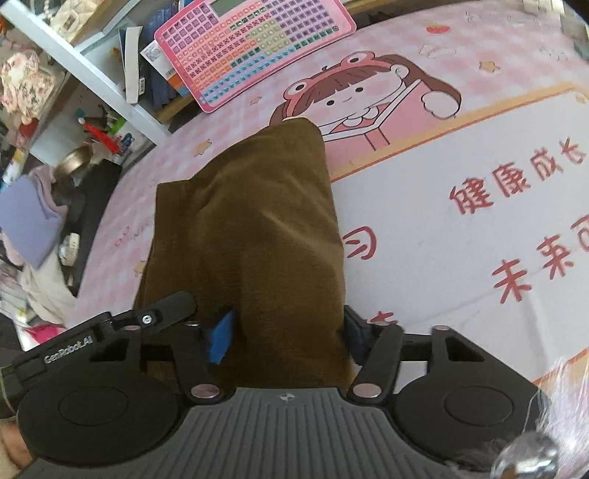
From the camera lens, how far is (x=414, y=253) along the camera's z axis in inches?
6.26

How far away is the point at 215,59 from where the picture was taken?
1.295 feet

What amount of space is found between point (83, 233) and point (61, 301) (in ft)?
0.59

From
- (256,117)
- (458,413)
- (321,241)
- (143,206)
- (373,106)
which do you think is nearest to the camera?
(458,413)

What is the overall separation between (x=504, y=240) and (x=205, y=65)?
502 millimetres

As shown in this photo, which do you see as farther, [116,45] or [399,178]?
[116,45]

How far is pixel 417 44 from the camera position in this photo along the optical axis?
259 millimetres

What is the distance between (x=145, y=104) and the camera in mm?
495

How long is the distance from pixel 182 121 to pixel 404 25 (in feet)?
1.60

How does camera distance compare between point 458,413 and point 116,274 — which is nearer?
point 458,413

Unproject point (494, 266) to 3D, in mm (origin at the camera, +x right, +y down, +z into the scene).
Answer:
(122, 12, 126)

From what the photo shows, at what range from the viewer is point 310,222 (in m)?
0.14

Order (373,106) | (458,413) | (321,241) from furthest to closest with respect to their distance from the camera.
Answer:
(373,106) > (321,241) > (458,413)

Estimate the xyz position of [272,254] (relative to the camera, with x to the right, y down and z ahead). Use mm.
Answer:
(-6, 4, 134)

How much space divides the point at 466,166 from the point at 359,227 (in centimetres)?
9.5

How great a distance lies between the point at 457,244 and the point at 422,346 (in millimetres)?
97

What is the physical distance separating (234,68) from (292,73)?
0.364 feet

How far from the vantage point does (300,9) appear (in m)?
0.33

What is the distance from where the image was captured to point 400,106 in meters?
0.22

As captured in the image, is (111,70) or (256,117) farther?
(111,70)

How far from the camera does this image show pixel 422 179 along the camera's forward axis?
0.18m

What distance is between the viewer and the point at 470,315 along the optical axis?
124 millimetres

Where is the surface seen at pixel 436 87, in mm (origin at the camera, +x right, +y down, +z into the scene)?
(150, -156, 209)
